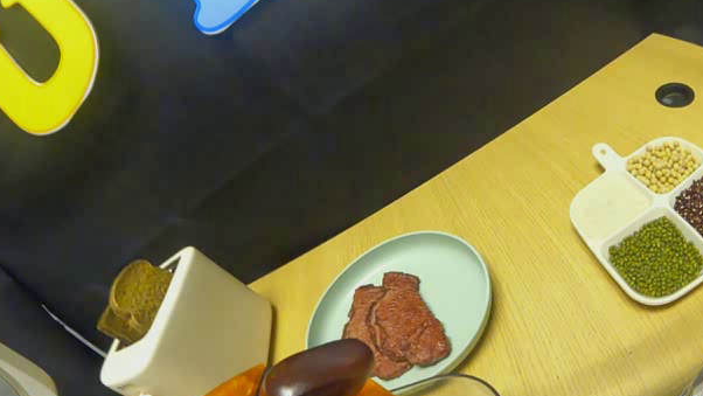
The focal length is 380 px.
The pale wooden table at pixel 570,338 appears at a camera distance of 23.6 cm.
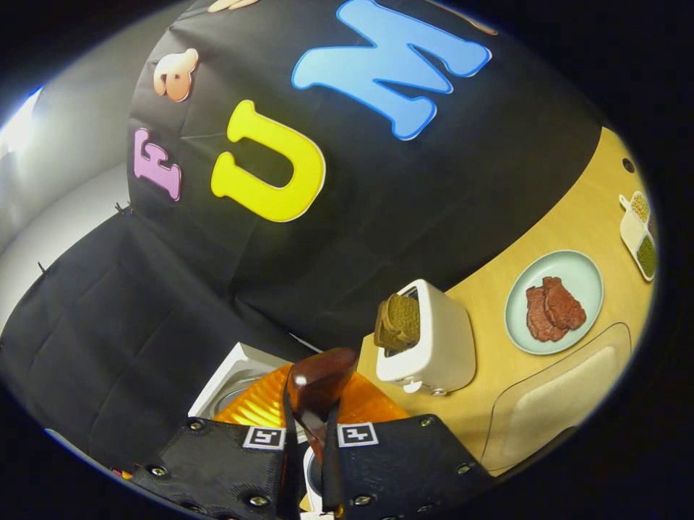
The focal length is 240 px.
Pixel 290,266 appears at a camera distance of 64.3 cm.
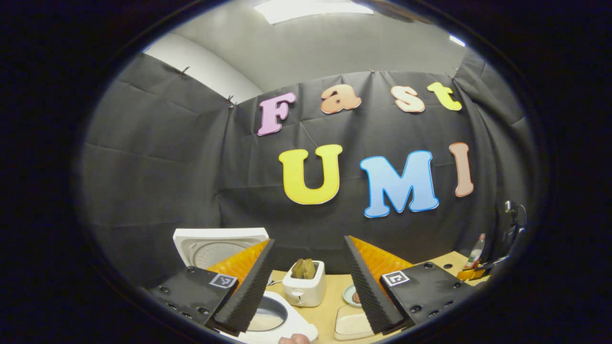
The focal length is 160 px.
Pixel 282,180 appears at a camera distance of 80.5 cm.
